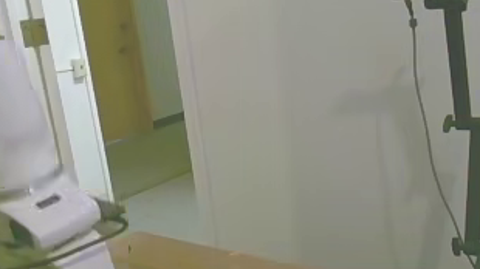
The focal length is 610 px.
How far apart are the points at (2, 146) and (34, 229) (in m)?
0.075
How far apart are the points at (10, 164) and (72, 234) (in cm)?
8.0
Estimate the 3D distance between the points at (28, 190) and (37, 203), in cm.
1.3
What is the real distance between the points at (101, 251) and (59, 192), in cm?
6.7
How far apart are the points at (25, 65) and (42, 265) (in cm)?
18.4
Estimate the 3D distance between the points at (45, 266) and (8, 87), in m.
0.170
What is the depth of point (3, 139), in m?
0.512
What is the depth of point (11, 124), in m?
0.513
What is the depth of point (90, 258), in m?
0.527
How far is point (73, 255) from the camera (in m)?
0.520
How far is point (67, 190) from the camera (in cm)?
55.4
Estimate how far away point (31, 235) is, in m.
0.512
